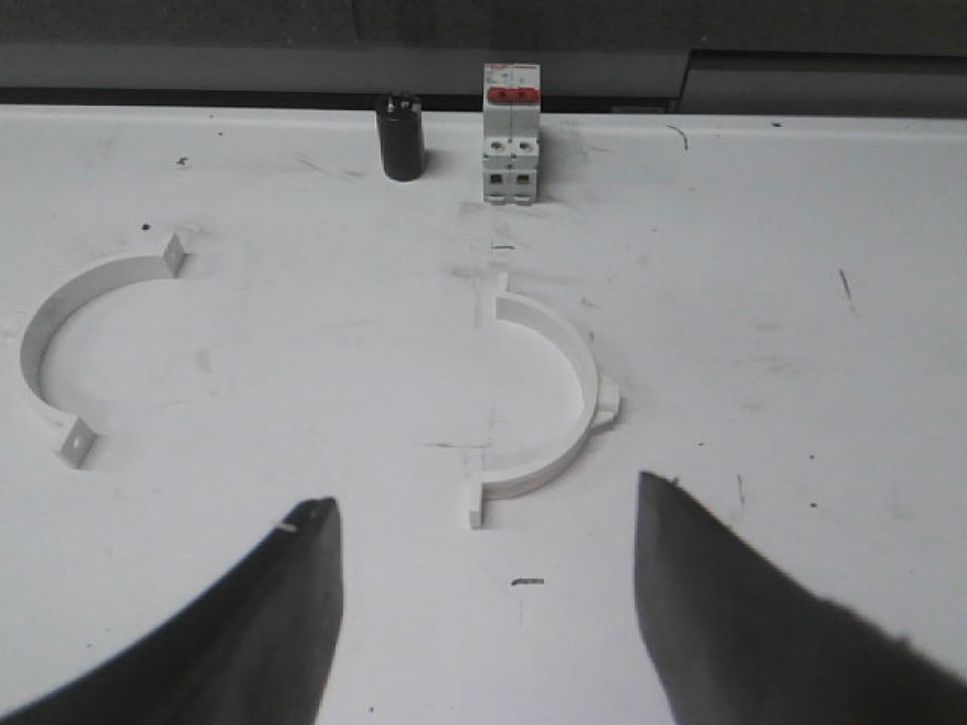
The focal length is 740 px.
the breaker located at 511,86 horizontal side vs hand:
right
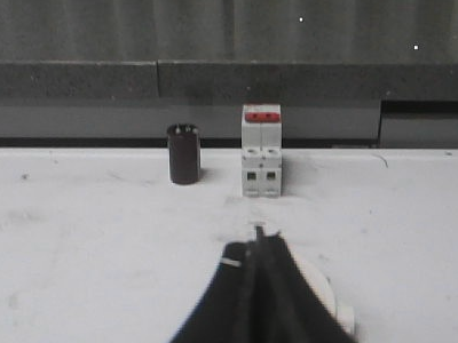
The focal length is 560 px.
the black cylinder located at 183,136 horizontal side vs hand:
left
